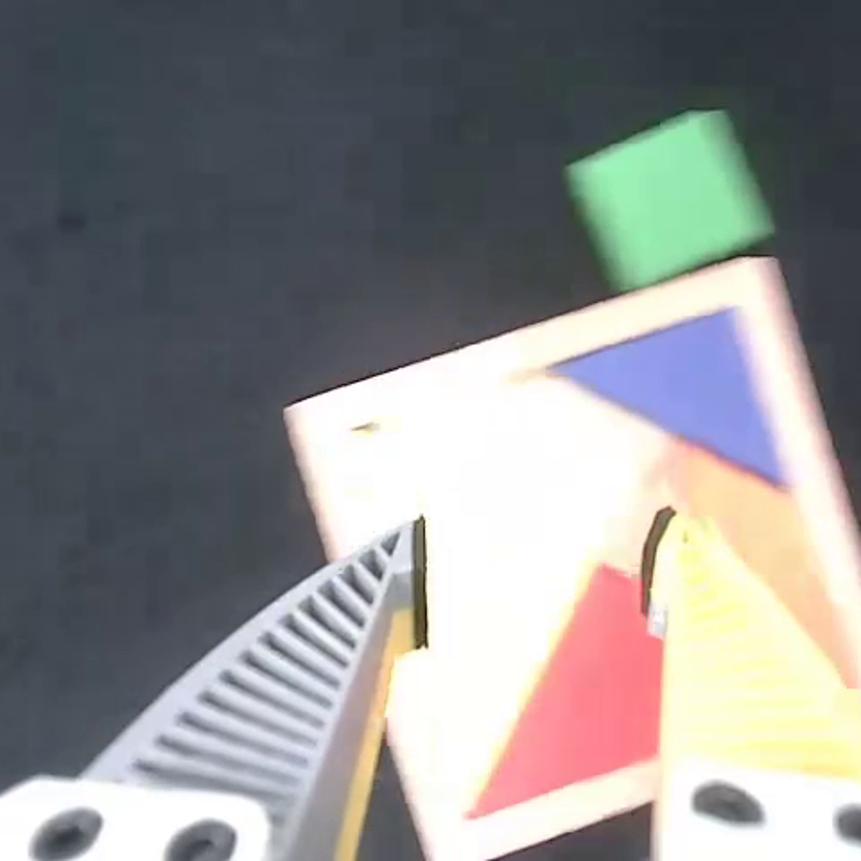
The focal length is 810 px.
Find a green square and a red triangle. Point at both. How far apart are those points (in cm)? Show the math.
Green square: at (669, 198), depth ≈ 21.2 cm
Red triangle: at (589, 718), depth ≈ 20.4 cm
Offset across the image ≈ 13.3 cm
Depth offset = 21.2 − 20.4 = 0.8 cm
Straight-line distance = √(offset across the image² + depth offset²) = √(13.3² + 0.8²) = 13.3 cm
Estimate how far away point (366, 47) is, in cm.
21.0
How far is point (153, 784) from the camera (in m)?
0.077
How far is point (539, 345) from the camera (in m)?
0.207
